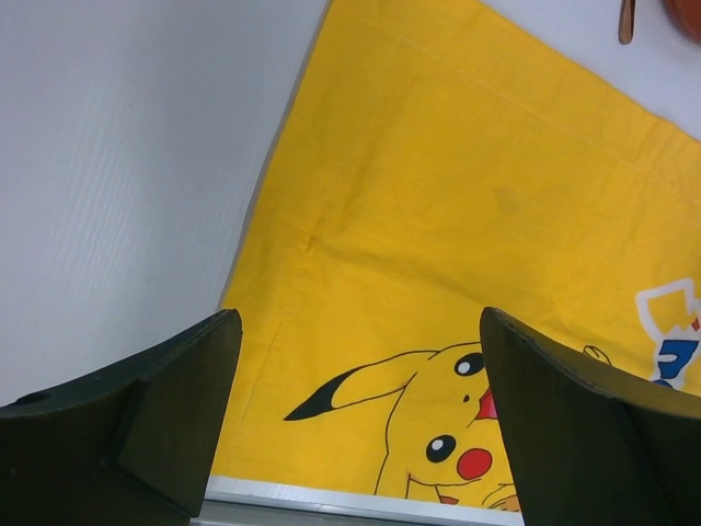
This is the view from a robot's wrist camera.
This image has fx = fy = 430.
Pixel (37, 38) further away than pixel (471, 506)? Reply YES or NO. NO
Which is farther away in this picture, pixel (60, 358) or pixel (588, 219)? Pixel (588, 219)
How far is pixel (544, 52) from where the picture was taken? Round it. ~12 inches
What distance is pixel (369, 270) from the camera at? Round it. ~12 inches
Pixel (382, 215) — depth? Round it. ~12 inches
Q: distance between pixel (369, 270) and pixel (588, 219)? Round it. ~7 inches
Q: distance between pixel (382, 215) and pixel (471, 506)? Round it. ~12 inches
